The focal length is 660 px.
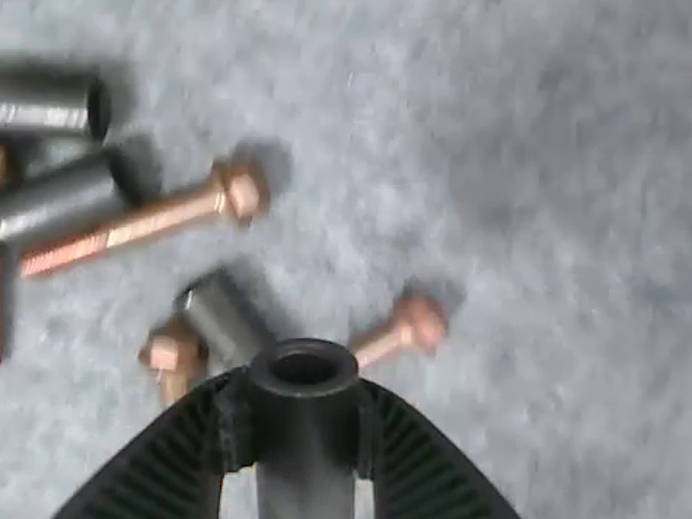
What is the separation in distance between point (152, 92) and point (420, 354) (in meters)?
0.11

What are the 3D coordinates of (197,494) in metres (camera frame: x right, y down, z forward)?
(-0.022, 0.035, 0.096)

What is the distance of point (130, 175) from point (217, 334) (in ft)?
0.17

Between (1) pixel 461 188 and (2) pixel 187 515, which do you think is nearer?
(2) pixel 187 515

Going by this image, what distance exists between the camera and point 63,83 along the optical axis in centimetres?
16.6

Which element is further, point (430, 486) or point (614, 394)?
point (614, 394)

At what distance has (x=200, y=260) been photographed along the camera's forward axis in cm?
19.7

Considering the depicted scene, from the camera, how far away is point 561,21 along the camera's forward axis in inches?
6.98

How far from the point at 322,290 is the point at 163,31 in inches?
3.33

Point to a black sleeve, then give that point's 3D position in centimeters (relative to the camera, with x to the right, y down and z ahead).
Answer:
(299, 475), at (-0.8, 3.9, 11.7)

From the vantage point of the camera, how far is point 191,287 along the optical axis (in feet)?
0.66

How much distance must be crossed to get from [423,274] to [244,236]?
0.06 m

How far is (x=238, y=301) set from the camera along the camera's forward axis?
189 mm

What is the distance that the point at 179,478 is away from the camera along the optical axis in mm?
98

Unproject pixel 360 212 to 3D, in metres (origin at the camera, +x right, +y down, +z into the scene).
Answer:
(0.004, -0.014, 0.193)

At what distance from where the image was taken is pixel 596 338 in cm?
20.7

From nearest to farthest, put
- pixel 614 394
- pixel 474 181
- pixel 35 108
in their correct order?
1. pixel 35 108
2. pixel 474 181
3. pixel 614 394

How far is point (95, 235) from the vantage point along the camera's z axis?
185 mm
